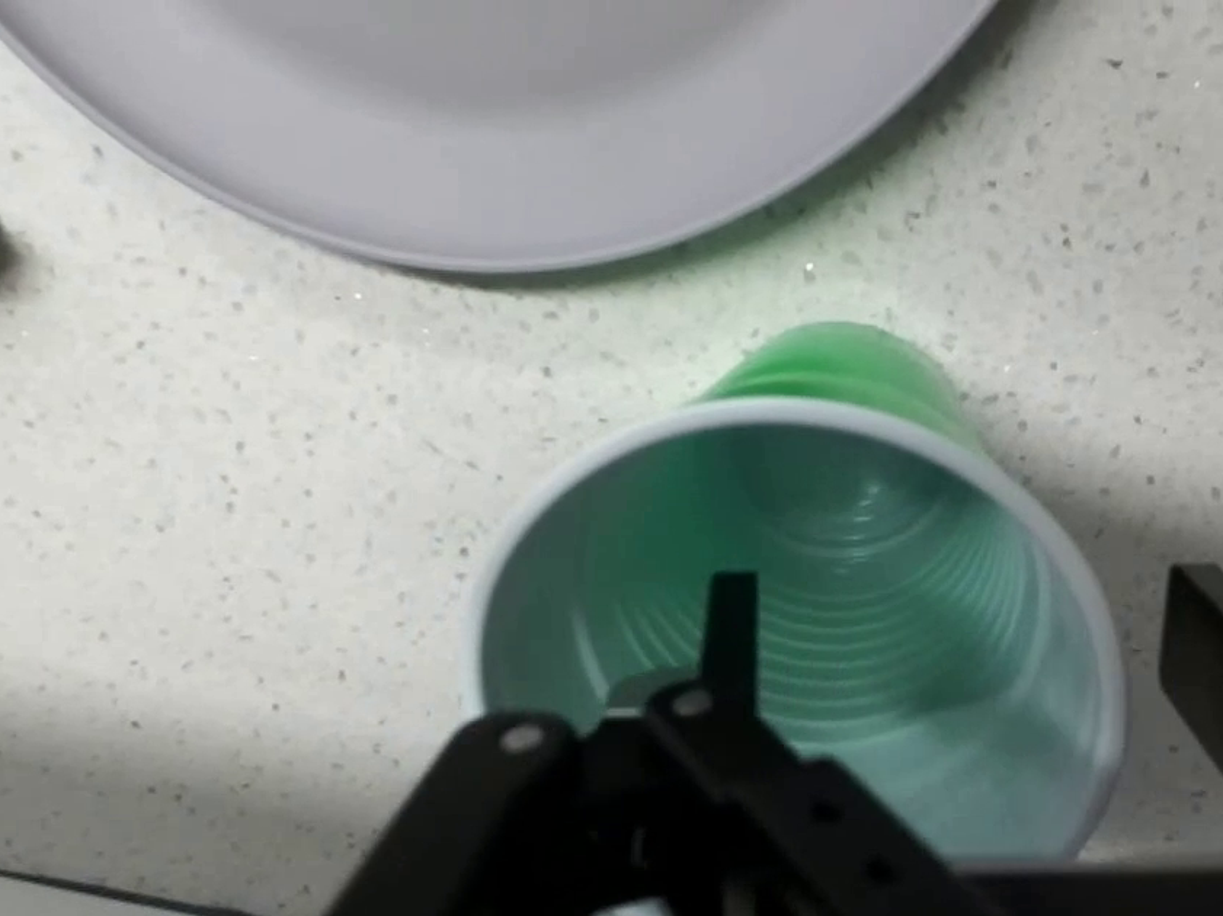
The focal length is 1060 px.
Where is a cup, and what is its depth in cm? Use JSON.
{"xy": [815, 481], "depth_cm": 25.1}
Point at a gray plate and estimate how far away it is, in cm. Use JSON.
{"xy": [479, 135], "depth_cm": 23.2}
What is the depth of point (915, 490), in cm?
24.7
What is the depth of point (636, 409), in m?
0.26
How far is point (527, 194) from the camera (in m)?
0.23
